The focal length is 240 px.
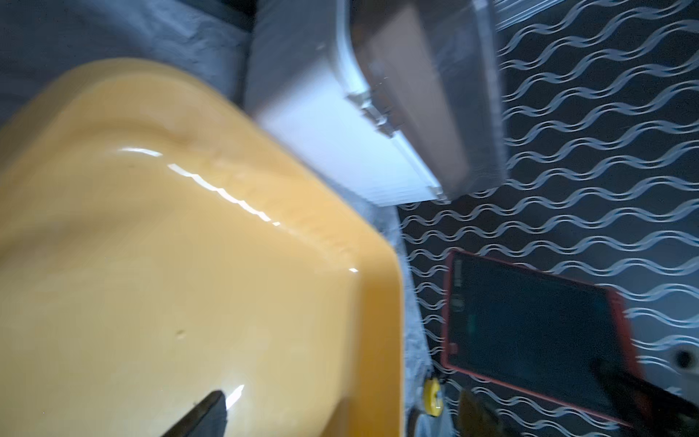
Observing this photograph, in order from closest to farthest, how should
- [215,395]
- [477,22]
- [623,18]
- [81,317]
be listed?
[215,395] → [81,317] → [477,22] → [623,18]

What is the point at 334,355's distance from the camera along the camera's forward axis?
0.990ft

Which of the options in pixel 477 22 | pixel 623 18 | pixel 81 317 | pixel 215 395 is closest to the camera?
pixel 215 395

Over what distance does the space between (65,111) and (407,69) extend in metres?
0.199

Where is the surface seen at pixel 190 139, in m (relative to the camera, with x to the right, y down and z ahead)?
(-0.105, -0.045, 0.166)

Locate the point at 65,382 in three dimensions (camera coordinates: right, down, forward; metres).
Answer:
(-0.143, 0.082, 0.124)

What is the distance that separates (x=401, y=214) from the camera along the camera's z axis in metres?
0.657

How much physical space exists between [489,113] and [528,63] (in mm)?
373

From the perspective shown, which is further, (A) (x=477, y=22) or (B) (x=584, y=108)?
(B) (x=584, y=108)

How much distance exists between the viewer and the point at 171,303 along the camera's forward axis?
0.165 m

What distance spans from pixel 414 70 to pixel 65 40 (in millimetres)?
219

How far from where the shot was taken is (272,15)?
0.238m

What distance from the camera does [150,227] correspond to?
0.156 m

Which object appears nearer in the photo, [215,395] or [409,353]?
[215,395]

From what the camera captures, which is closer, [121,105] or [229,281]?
[121,105]

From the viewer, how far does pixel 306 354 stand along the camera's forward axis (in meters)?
0.266

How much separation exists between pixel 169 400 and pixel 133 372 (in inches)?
1.25

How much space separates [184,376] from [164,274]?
0.069 metres

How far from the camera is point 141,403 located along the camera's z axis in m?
0.149

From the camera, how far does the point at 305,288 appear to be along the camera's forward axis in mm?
268

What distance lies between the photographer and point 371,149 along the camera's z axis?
0.839 feet

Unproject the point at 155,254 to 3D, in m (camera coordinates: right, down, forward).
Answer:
(-0.123, 0.027, 0.158)

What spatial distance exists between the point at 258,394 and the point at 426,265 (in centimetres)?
51.7
